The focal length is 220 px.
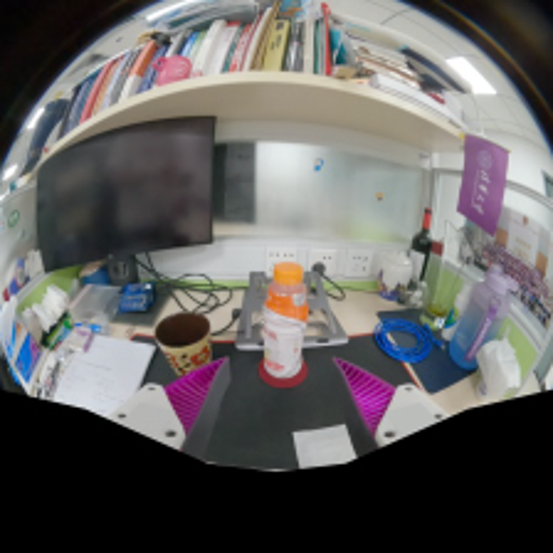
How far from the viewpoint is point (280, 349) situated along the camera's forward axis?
30.8cm

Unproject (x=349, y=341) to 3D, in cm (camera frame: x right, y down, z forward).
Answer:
(15.2, 14.2, 42.6)

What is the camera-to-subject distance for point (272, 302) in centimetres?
29.0

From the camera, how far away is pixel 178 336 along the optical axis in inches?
13.30

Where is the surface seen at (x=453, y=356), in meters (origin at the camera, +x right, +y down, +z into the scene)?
(0.393, 0.183, 0.330)

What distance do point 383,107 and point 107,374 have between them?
714 millimetres

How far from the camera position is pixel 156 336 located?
0.899 ft

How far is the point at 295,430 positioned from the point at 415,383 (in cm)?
24.2

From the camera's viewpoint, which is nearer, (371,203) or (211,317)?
(211,317)

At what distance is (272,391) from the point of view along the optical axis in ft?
1.03

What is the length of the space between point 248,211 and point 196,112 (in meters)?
0.29

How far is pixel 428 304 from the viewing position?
1.560 feet

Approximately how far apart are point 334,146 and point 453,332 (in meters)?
0.56

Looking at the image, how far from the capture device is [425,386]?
0.29 meters

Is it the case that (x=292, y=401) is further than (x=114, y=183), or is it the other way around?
(x=114, y=183)

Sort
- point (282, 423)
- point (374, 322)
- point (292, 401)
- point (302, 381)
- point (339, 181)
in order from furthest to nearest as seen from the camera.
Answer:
point (339, 181)
point (374, 322)
point (302, 381)
point (292, 401)
point (282, 423)

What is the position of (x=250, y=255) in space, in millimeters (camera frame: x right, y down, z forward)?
(-73, -53, 576)

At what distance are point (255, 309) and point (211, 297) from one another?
6.88 inches

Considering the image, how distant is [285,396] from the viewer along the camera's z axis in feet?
1.00

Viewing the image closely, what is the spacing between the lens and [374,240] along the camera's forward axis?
60.6cm

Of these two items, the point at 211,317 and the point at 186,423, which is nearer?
the point at 186,423

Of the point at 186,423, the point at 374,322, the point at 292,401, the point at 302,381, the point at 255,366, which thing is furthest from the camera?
the point at 374,322

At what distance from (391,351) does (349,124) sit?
0.53 metres
